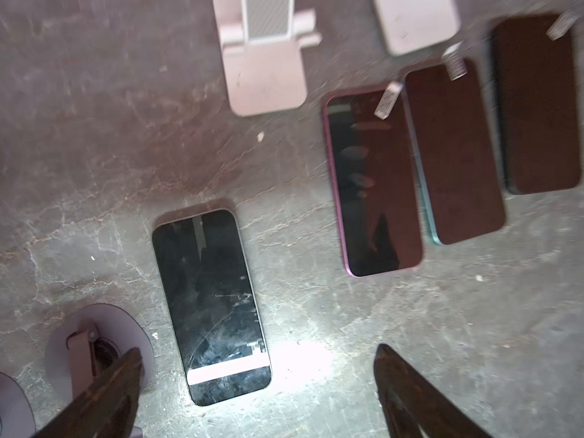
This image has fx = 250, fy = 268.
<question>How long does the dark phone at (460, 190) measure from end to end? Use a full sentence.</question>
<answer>End to end, the dark phone at (460, 190) spans about 144 mm.</answer>
